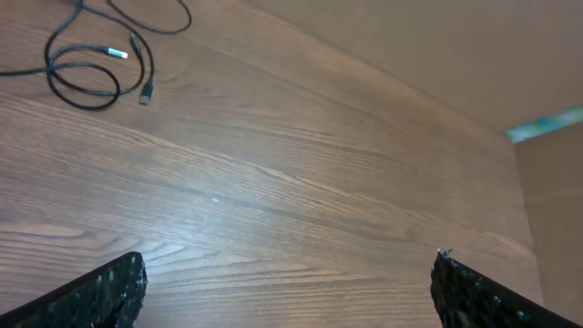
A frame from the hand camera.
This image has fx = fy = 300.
Prompt: Point column 448, row 284: less than 0.16 metres from camera? Return a boolean.
Response: True

Prompt: Is point column 415, row 93 at a shallower depth than point column 412, row 281? Return a boolean.
Response: False

Prompt: How much extra distance from the camera does point column 103, row 106 have compared with point column 38, row 303 (meters)?
Response: Approximately 0.389 metres.

Prompt: Estimate depth: point column 373, row 159. Report lengths in meters.
Response: 0.693 metres, roughly.

